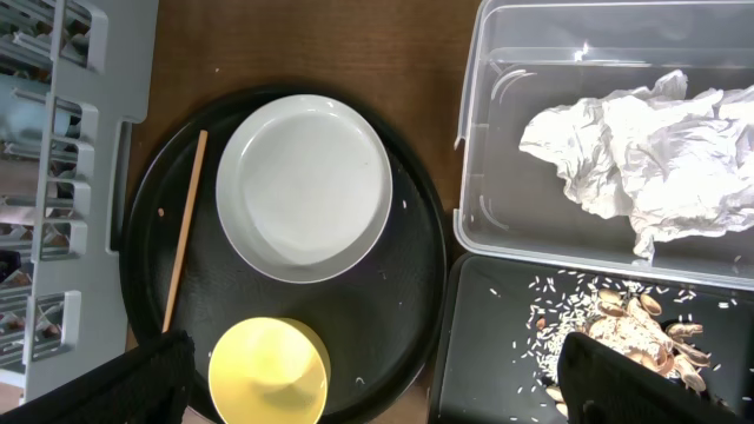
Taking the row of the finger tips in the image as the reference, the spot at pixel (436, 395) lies below it.
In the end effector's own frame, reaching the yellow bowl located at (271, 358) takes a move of 0.107 metres left, 0.232 metres down and 0.222 metres forward.
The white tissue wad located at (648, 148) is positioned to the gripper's right.
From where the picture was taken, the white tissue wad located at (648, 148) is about 0.298 metres away.
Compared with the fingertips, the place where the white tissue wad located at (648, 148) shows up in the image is higher.
